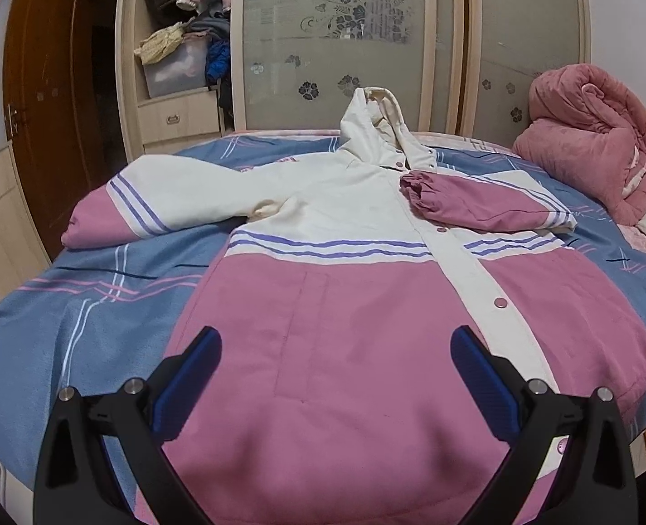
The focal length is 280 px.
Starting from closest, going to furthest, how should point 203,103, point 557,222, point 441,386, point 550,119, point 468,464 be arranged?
point 468,464
point 441,386
point 557,222
point 550,119
point 203,103

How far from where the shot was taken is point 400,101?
0.977 m

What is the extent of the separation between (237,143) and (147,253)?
1.740ft

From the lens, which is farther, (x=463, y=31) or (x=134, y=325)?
(x=463, y=31)

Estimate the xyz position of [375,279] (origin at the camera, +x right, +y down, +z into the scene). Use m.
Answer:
(0.052, 0.017, 0.272)

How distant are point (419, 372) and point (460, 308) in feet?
0.299

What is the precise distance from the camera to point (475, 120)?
100.4 centimetres

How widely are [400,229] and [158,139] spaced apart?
4.110ft

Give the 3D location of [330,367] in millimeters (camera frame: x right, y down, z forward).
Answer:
(5, 74, 187)

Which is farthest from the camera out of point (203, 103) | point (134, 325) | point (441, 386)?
point (203, 103)

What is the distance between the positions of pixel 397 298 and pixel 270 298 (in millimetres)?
114

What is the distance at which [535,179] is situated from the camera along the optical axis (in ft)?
2.062

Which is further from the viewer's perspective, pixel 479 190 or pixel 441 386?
pixel 479 190

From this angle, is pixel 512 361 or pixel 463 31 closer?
pixel 512 361

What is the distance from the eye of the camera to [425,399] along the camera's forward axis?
0.544 ft

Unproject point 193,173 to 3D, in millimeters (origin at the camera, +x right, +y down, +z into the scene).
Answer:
(-201, -134, 380)

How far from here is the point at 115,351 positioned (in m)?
0.189

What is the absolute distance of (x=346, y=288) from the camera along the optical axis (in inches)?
10.20

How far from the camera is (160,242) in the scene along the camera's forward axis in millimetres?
311

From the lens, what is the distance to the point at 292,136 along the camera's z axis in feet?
3.076

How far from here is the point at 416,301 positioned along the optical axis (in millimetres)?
246

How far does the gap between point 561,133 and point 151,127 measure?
1725 millimetres

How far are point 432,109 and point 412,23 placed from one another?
39.9 centimetres
